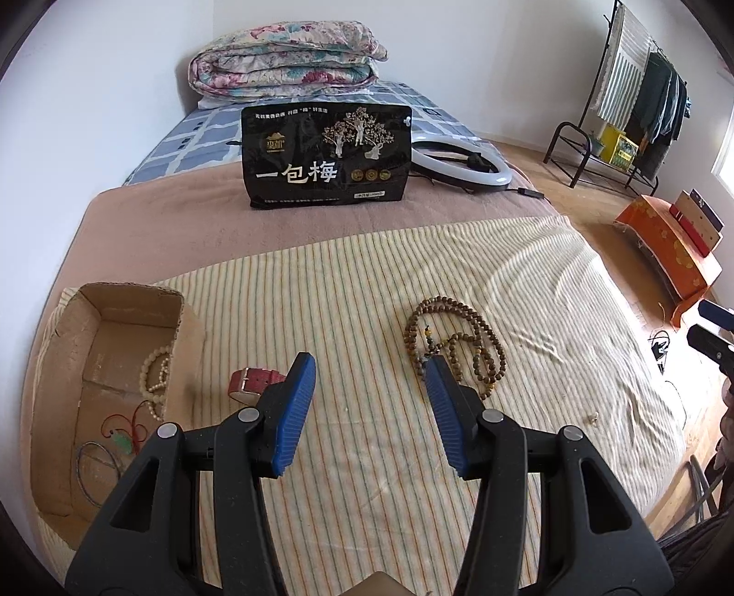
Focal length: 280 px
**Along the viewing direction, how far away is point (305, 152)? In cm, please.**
Its depth is about 34.1 centimetres.

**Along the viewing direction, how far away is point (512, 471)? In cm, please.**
Its depth is about 5.1 centimetres.

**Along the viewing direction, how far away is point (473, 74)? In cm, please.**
Its depth is about 122.1 centimetres.

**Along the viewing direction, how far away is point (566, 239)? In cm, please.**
Its depth is about 41.4 centimetres.

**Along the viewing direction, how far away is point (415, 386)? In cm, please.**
Its depth is about 24.7 centimetres.

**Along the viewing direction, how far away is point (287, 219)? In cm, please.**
Its depth is about 37.1 centimetres.

